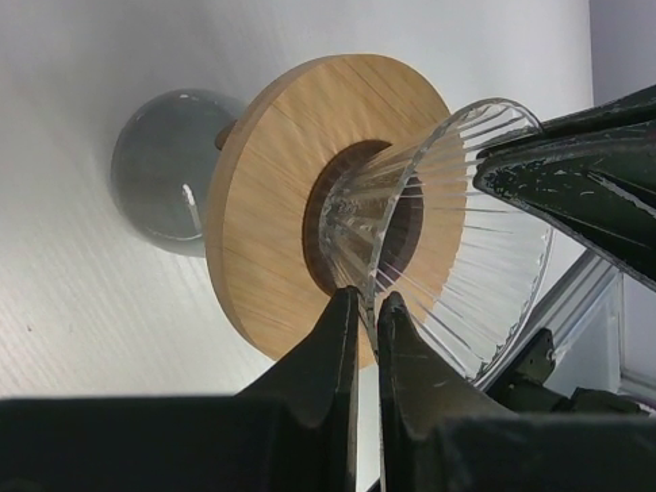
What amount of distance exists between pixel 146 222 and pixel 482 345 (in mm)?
183

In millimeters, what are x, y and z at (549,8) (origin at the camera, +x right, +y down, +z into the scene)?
(209, -224, 479)

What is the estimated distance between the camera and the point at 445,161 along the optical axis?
0.187 metres

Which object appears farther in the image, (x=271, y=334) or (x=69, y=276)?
(x=69, y=276)

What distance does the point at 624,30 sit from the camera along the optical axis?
0.574m

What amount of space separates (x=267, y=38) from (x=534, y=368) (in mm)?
498

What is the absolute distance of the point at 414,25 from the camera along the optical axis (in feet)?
1.225

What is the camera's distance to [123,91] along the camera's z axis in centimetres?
26.2

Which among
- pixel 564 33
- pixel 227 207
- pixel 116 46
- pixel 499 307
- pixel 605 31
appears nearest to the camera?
pixel 227 207

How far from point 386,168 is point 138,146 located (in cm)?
16.6

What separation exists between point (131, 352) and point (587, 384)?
27.23 inches

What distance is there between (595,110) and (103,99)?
0.216 metres

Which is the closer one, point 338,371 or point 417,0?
point 338,371

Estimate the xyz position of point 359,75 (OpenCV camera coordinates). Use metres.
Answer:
(0.010, -0.056, 0.170)

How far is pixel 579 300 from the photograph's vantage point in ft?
2.218

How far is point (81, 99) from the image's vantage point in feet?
0.825

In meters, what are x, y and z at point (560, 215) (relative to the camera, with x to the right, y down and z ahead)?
(0.081, -0.011, 0.177)

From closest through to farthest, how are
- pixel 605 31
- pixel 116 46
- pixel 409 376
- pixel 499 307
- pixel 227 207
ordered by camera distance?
pixel 409 376 → pixel 227 207 → pixel 499 307 → pixel 116 46 → pixel 605 31

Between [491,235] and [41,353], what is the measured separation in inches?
8.71

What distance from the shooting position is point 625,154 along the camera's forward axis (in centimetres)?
15.6

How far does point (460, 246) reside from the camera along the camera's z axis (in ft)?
0.703

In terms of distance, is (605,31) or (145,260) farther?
(605,31)

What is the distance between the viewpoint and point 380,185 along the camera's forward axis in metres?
0.146
